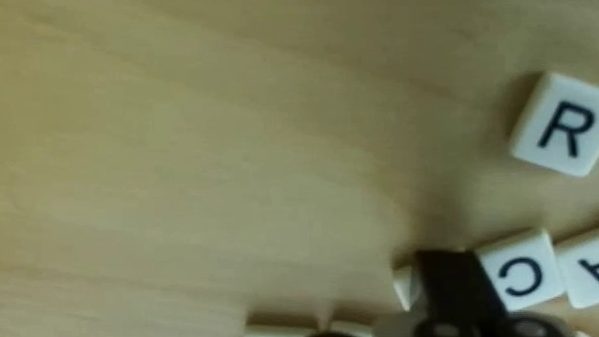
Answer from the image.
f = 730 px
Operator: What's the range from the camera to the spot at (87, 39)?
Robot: About 14.9 cm.
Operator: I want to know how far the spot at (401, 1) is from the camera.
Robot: About 14.4 cm.
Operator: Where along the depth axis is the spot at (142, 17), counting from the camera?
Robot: About 14.6 cm.
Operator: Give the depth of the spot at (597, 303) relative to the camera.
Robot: About 17.8 cm.
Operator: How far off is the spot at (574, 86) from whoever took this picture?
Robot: About 14.8 cm.
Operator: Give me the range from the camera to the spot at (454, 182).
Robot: About 16.3 cm.
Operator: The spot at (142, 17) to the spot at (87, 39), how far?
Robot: About 1.2 cm.
